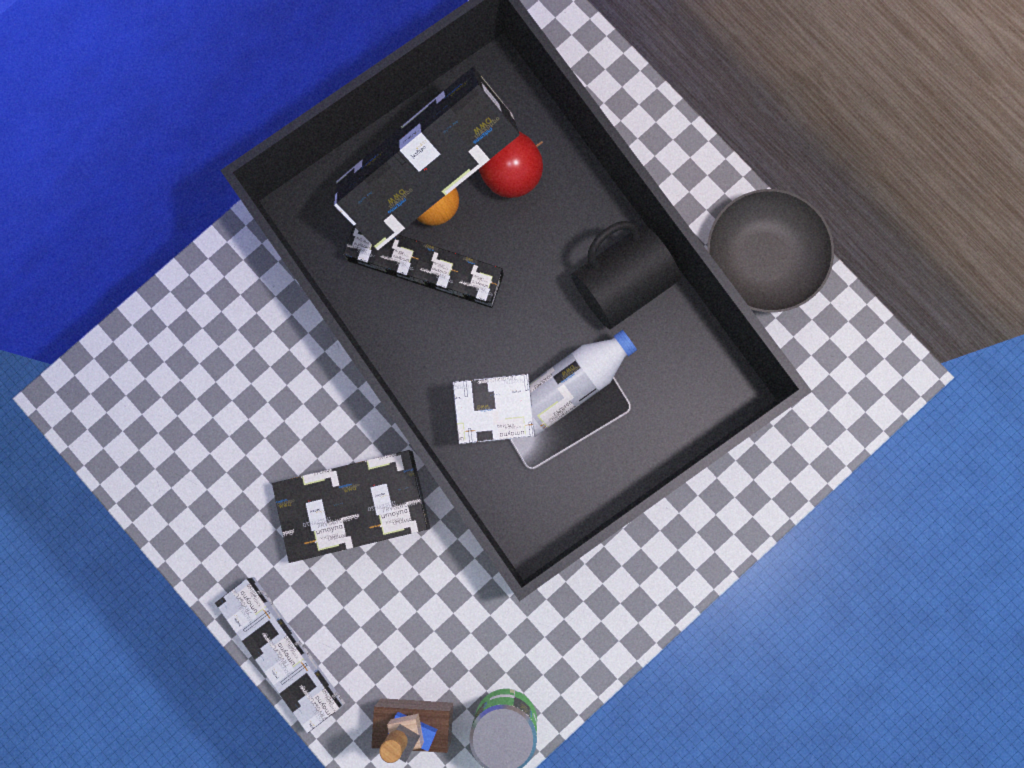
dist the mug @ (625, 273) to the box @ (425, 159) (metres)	0.3
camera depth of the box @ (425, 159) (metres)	1.2
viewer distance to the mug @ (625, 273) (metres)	1.2
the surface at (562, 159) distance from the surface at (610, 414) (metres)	0.3
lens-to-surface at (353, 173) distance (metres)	1.2
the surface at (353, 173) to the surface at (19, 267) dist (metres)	0.5
